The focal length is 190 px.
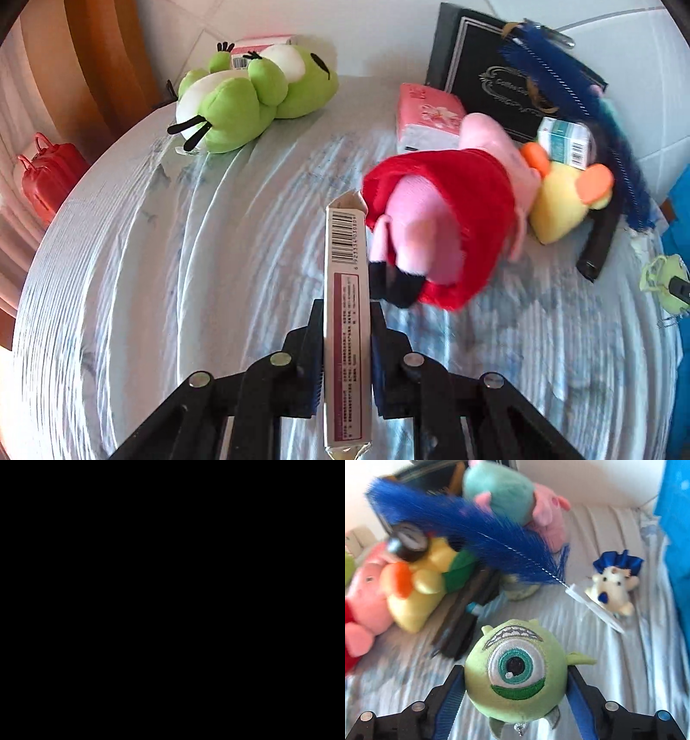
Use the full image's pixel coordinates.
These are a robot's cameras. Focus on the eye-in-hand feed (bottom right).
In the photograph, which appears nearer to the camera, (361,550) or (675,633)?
(675,633)

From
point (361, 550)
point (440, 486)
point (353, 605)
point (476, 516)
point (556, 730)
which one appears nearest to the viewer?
point (556, 730)

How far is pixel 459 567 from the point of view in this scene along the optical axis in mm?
214

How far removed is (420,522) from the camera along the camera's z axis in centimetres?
18.8

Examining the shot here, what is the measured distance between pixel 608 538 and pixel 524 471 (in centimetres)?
22.9

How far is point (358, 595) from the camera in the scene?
0.21 m

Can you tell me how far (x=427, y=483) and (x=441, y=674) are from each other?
0.963 ft

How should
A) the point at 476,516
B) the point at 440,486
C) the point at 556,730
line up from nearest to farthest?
the point at 556,730
the point at 476,516
the point at 440,486

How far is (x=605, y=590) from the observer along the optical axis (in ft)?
0.67

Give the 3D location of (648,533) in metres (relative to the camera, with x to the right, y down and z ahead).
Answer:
(0.268, -0.145, 0.306)

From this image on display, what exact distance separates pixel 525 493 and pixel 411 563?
160 mm

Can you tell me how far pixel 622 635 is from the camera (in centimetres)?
19.8

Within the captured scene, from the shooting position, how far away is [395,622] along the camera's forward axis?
25.8cm

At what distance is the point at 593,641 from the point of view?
203 mm

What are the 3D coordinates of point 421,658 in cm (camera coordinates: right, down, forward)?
(-12.6, 7.5, 21.8)

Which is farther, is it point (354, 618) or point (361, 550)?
point (361, 550)

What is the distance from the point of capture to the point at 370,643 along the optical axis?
209mm

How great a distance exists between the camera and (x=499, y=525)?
18.2cm

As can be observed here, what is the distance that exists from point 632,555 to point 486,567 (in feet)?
0.79

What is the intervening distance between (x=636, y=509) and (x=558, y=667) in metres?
0.48

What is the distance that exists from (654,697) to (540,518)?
0.26m

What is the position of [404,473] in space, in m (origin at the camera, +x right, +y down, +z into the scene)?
(-0.185, -0.218, 0.223)

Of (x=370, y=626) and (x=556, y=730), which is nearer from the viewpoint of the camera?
(x=556, y=730)
